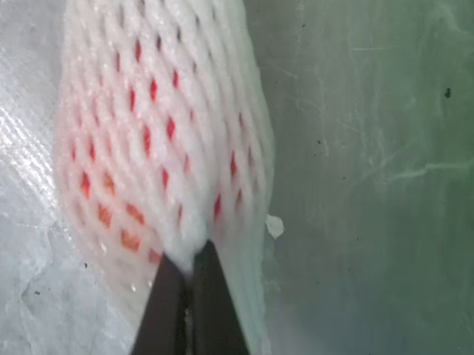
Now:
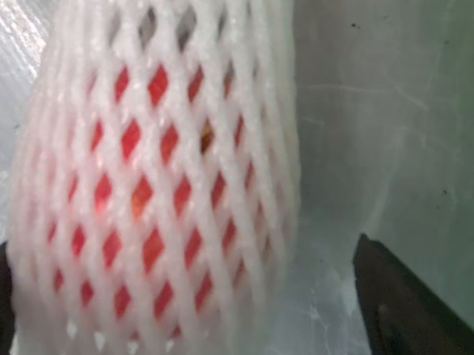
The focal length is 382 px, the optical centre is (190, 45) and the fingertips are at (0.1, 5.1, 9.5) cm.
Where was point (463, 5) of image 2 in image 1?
out of view
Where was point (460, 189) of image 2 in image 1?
[329, 138]
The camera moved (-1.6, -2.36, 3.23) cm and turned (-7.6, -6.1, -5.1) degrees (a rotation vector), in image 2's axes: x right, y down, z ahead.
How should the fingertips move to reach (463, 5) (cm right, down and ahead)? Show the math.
Same point in image 1: out of view, so can't triangulate
Depth by eye: about 12.5 cm
Right of the camera = (x - centre x) * depth / focal length = (463 - 190) * 12.5 / 382 = 8.9 cm
Down from the camera = (y - centre y) * depth / focal length = (5 - 45) * 12.5 / 382 = -1.3 cm
Offset = (right, down, depth) - fingertips = (8.9, -1.3, 12.5) - (0.1, 5.1, 9.5) = (8.8, -6.4, 3.0) cm
Between the fingers? no
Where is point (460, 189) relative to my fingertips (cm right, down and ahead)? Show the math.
Same point in image 1: (329, 138)
Lens distortion: small
Without the rotation = (329, 138) rotated by (7.6, 6.1, 5.1) degrees = (366, 103)
Shift in x = 366 - 460 = -94 px
Pixels from centre = 366 - 190 = 176 px
Depth = (focal length * move right - pixels from centre * move ahead) / shift = (382 * (-1.6) - 176 * 3.23) / (-94) = (-611.2 - 568.48) / (-94) = -1179.68 / (-94) = 12.5 cm
Right of the camera: about 8.8 cm
Down from the camera: about 4.4 cm
Offset = (right, down, depth) - fingertips = (8.8, 4.4, 12.5) - (0.1, 5.1, 9.5) = (8.7, -0.7, 3.0) cm
Between the fingers? no
